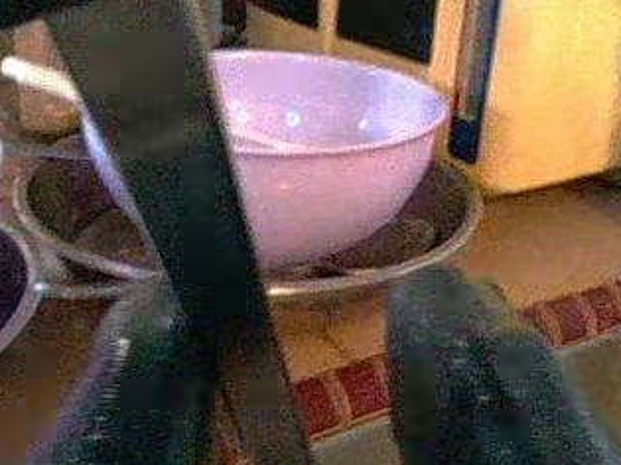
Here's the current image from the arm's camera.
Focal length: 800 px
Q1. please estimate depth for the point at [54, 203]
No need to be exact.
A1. About 31 cm.

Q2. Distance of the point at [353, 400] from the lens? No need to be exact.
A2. Close to 26 cm.

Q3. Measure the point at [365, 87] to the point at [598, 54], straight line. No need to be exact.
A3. Roughly 10 cm.

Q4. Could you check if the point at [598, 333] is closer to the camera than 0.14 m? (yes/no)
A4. no

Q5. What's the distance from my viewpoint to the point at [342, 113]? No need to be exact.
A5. It's about 35 cm away.

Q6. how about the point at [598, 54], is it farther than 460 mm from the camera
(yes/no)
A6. no

